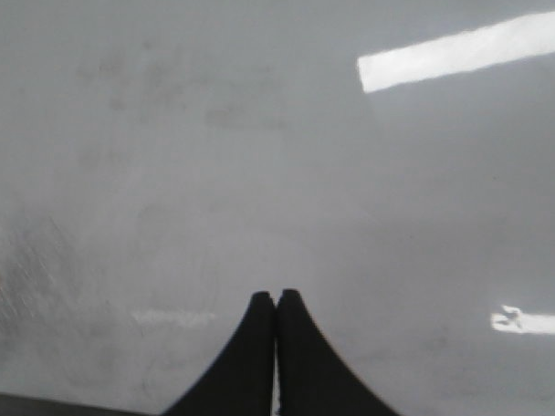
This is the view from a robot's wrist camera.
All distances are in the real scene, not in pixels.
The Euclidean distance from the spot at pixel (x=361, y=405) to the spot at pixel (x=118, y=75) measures 34 centimetres.
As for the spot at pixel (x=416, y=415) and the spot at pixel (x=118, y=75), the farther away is the spot at pixel (x=118, y=75).
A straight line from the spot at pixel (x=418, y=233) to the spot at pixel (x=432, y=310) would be 4 centimetres long.
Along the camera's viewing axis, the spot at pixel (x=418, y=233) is 24 centimetres out.
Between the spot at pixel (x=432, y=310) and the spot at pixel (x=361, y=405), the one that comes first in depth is the spot at pixel (x=361, y=405).
